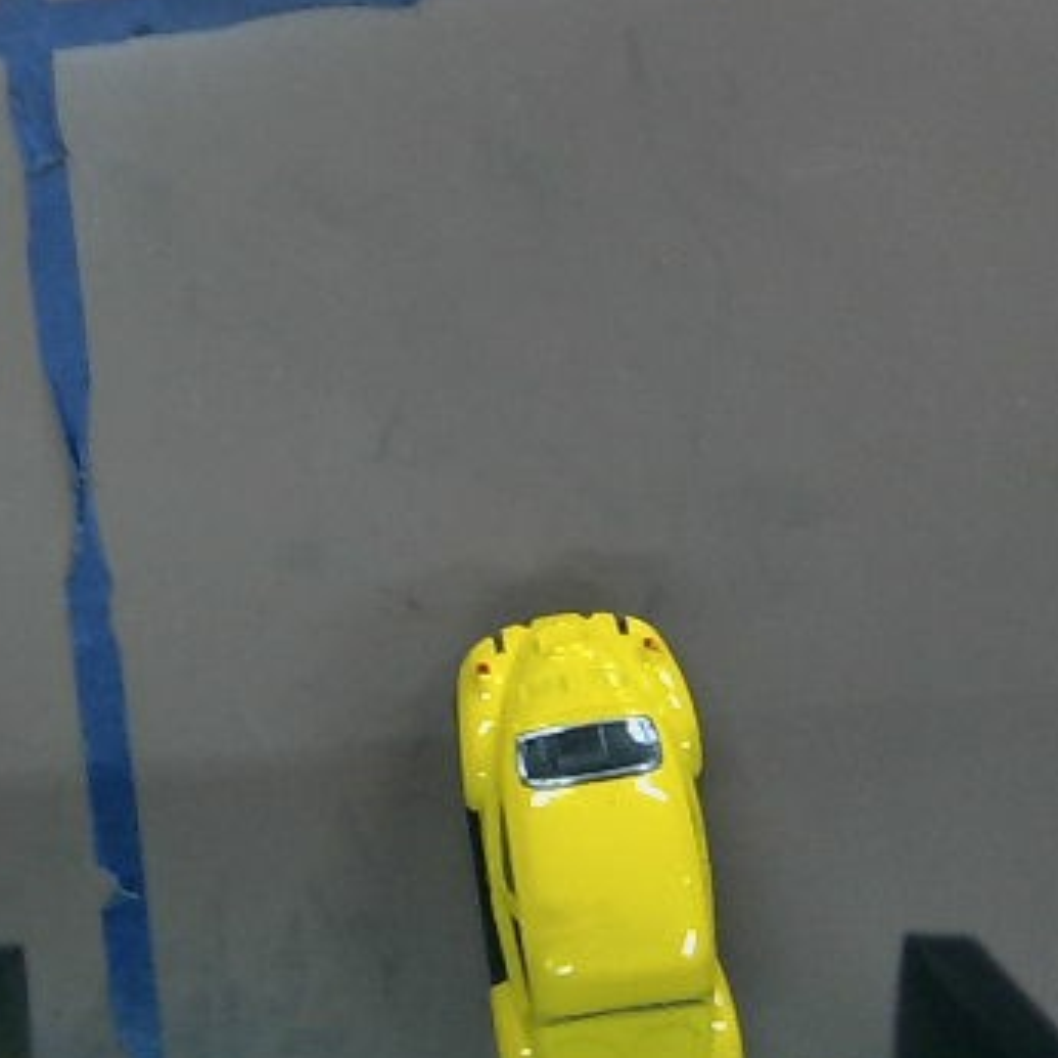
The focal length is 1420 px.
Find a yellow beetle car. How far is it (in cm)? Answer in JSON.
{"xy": [578, 722], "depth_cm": 26.3}
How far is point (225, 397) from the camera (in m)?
0.289
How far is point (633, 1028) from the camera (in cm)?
25.8
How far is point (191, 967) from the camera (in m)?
0.300
